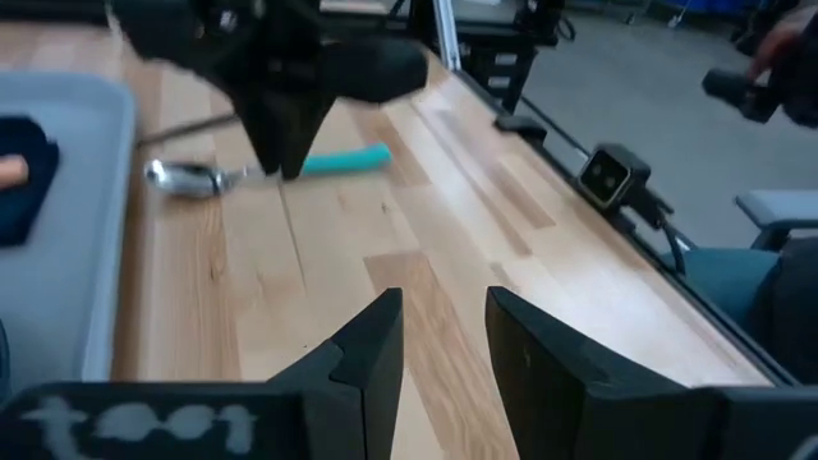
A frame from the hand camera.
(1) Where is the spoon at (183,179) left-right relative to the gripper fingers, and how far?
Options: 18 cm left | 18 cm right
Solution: 18 cm left
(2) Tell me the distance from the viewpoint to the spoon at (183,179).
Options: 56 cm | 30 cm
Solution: 30 cm
